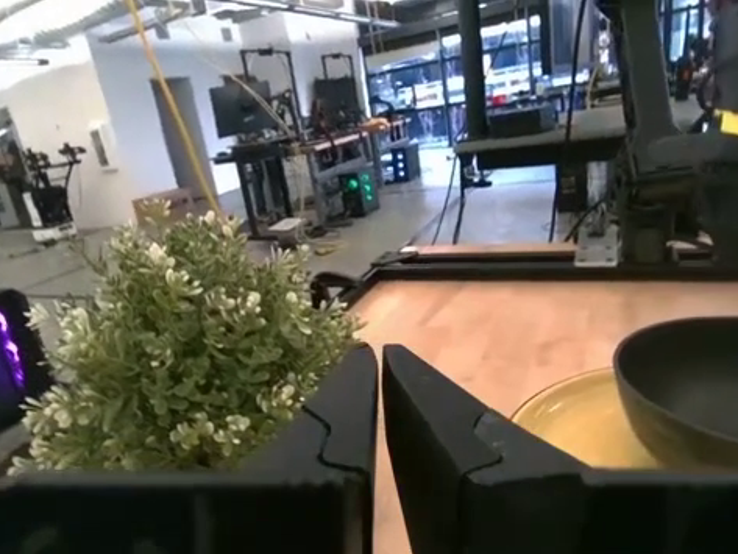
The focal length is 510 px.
If I'm looking through this camera, how far away is the surface at [651, 384]?
A: 77.5in
B: 13.8in
C: 24.6in
D: 43.6in
B
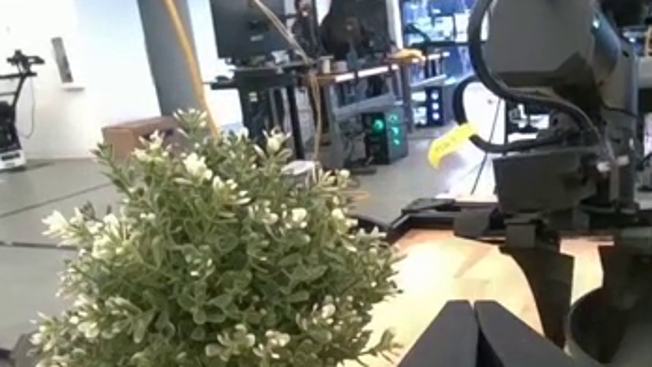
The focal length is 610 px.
If I'm looking through this camera, how far away is the surface at [424, 81]?
A: 206.0in
B: 97.9in
A
